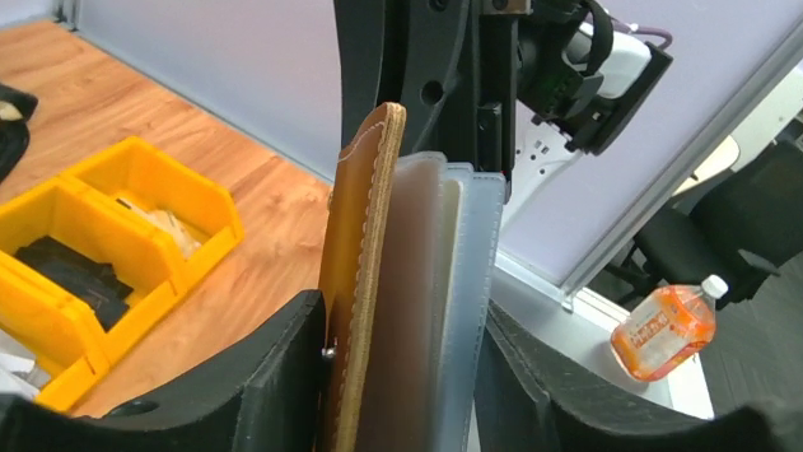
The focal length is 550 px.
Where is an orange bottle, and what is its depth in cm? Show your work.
Pixel: (670, 326)
Opposite edges: (620, 361), (725, 285)
Size in the image = √((725 − 620)² + (361 − 285)²) = 130 px
Actual size ≈ 19.8 cm
Depth = focal length × actual size / size in the image = 550 × 19.8 / 130 = 83.8 cm
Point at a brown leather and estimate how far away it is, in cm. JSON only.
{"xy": [362, 176], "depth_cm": 12.3}
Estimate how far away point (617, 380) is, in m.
0.876
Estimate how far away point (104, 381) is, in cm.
52.5
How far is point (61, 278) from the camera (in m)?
0.567
